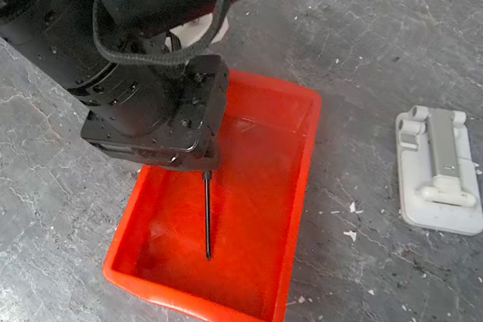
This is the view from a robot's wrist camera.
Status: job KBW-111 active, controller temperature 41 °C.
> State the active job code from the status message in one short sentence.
The active job code is KBW-111.
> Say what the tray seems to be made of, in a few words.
Smooth, glossy plastic
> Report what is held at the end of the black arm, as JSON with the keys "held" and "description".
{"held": true, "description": "thin dark rod with a pointed tip"}
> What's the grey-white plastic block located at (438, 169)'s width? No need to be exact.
Probably around 7 cm.
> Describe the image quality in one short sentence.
The image is somewhat soft and grainy, with fine detail smeared.
